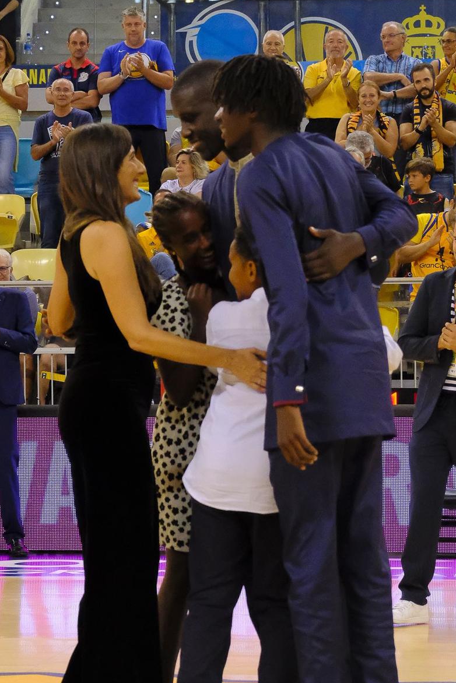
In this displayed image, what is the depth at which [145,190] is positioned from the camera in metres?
13.0

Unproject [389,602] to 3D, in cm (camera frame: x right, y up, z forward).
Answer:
(44, -71, 406)

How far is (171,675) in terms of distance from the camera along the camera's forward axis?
4496 mm

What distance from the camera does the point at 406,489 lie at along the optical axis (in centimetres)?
981

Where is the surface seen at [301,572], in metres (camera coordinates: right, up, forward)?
(0.19, -0.61, 3.91)

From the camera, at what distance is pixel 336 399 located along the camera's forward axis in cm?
395

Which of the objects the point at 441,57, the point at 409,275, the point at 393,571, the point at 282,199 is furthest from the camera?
the point at 441,57

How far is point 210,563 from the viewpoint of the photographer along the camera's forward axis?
4110 millimetres

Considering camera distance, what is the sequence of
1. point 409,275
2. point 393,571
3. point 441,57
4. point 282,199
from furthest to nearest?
point 441,57, point 409,275, point 393,571, point 282,199

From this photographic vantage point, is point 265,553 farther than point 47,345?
No

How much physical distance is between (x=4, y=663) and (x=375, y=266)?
2.57 meters

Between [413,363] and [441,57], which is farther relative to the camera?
[441,57]

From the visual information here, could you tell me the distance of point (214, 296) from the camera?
437 cm

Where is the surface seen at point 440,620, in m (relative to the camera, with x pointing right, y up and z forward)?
(1.01, -1.33, 7.12)

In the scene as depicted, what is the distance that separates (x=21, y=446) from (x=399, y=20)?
5.48 meters

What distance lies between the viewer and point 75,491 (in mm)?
4415

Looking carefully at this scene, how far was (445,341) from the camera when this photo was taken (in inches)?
270

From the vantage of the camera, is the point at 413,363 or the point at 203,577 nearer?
the point at 203,577

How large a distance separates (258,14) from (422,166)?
9.80ft

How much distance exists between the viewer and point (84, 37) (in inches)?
512

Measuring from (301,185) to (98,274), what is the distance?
2.12 ft

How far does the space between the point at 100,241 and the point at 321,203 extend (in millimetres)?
647

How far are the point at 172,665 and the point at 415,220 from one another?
60.9 inches
